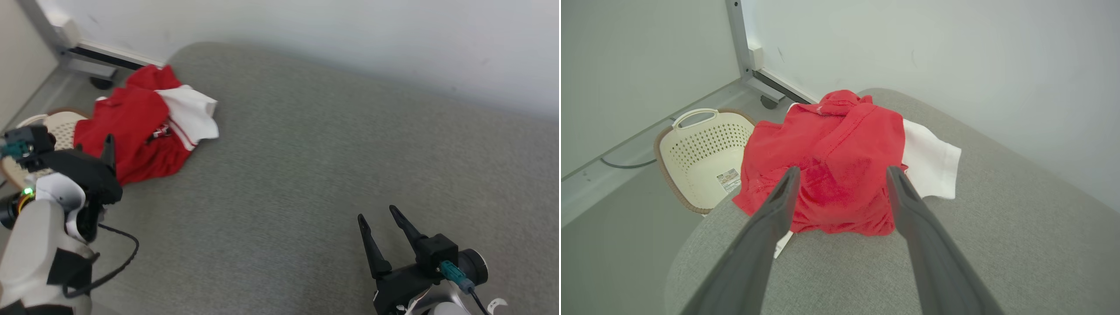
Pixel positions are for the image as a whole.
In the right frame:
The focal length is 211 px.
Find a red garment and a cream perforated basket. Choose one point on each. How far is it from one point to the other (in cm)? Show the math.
Red garment: pixel (832, 149), depth ≈ 19.6 cm
Cream perforated basket: pixel (695, 115), depth ≈ 60.7 cm
Gap across the image ≈ 44.3 cm
Depth gap = 60.7 − 19.6 = 41.1 cm
Total distance = √(gap across the image² + depth gap²) = √(44.3² + 41.1²) = 60.4 cm
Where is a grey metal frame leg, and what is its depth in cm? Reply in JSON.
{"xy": [735, 43], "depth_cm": 69.9}
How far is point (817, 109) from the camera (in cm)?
25.2
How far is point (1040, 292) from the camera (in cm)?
22.4
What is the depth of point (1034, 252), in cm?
25.2
